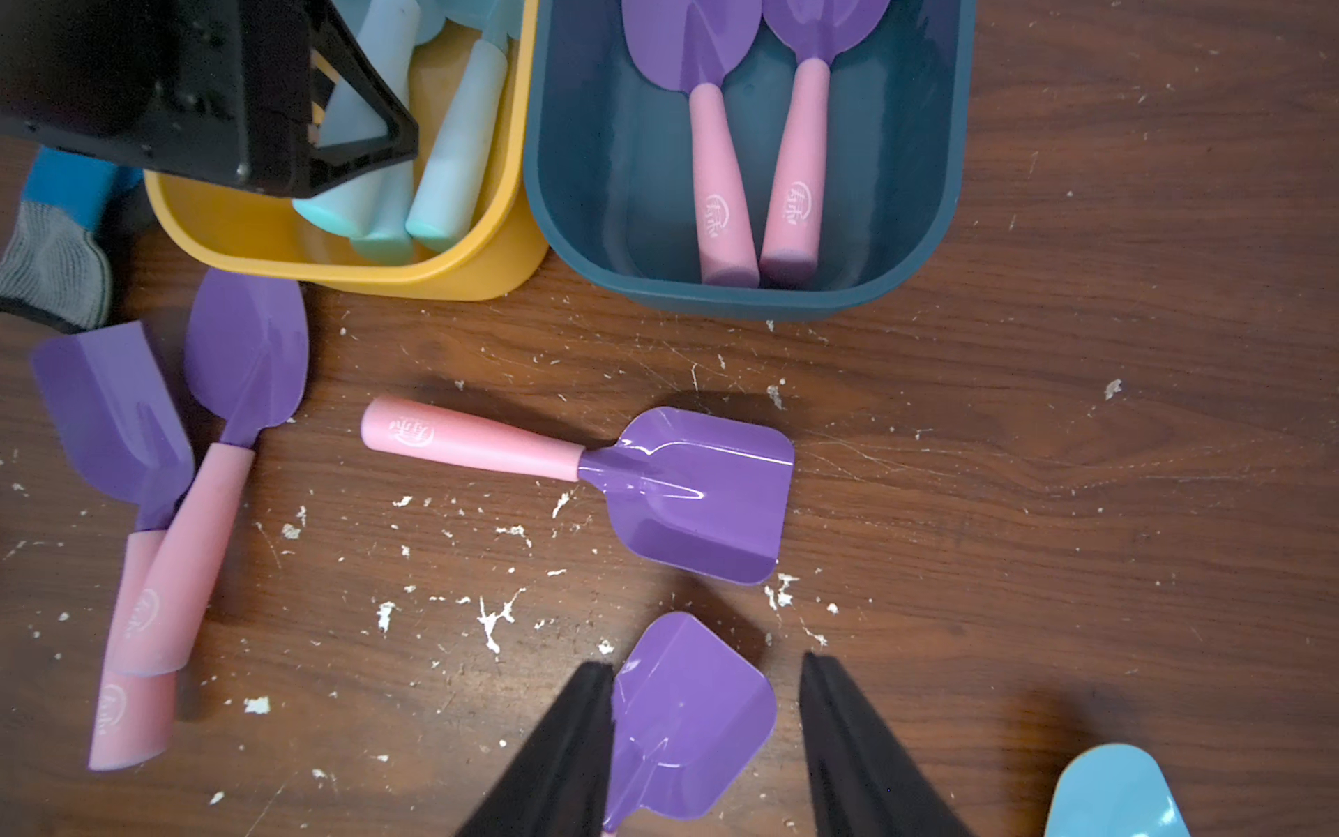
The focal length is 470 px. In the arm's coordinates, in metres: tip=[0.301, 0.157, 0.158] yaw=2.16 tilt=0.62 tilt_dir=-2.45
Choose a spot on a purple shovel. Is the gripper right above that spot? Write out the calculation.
Purple shovel: at (690, 39)
Where the gripper would land: (709, 575)
Gap right in the image ≈ -0.009 m
Gap up in the image ≈ 0.254 m
Image right, in the arm's axes = (cos(yaw), sin(yaw)) = (cos(2.16), sin(2.16)) = (-0.556, 0.831)
Image up, in the arm's axes = (-sin(yaw), cos(yaw)) = (-0.831, -0.556)
Move = gap right · image right + gap up · image up = -0.009 · (-0.556, 0.831) + 0.254 · (-0.831, -0.556) = (-0.206, -0.149) m
Goal = tip + move = (0.301, 0.157) + (-0.206, -0.149) = (0.095, 0.008) m
Length of the move = √((-0.206)² + (-0.149)²) = 0.254 m
Lined up (within 0.02 m)? 0.254 ≥ 0.02, so no
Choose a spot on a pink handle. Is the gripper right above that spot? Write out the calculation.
Pink handle: at (406, 428)
Where the gripper would land: (709, 575)
Gap right in the image ≈ -0.144 m
Gap up in the image ≈ 0.066 m
Image right, in the arm's axes = (cos(yaw), sin(yaw)) = (cos(2.16), sin(2.16)) = (-0.556, 0.831)
Image up, in the arm's axes = (-sin(yaw), cos(yaw)) = (-0.831, -0.556)
Move = gap right · image right + gap up · image up = -0.144 · (-0.556, 0.831) + 0.066 · (-0.831, -0.556) = (0.025, -0.156) m
Goal = tip + move = (0.301, 0.157) + (0.025, -0.156) = (0.326, 0.001) m
Length of the move = √(0.025² + (-0.156)²) = 0.158 m
Lined up (within 0.02 m)? 0.158 ≥ 0.02, so no
